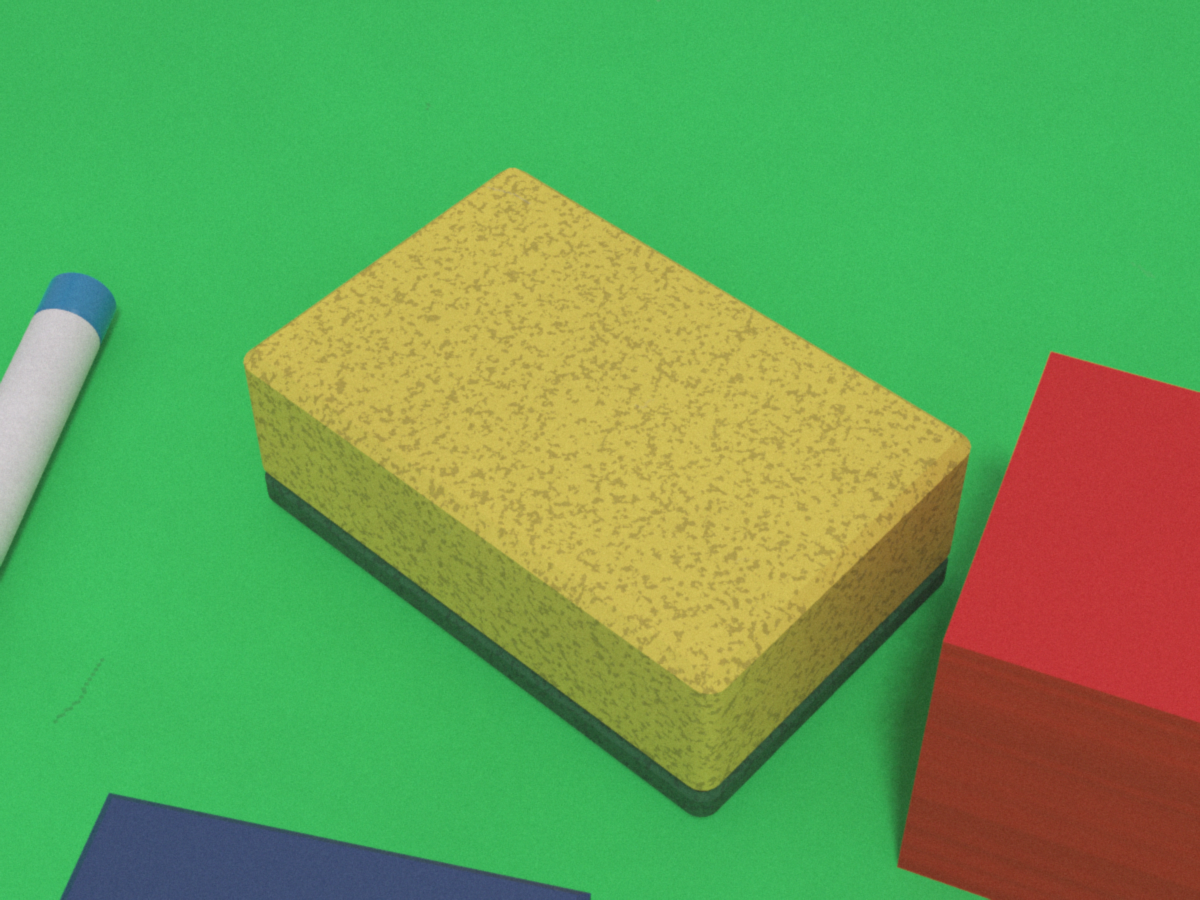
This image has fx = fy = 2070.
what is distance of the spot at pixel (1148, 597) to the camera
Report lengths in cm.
25.6cm.
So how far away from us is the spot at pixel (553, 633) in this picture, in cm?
29.3cm.
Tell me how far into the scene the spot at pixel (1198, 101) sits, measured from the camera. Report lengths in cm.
40.5cm.
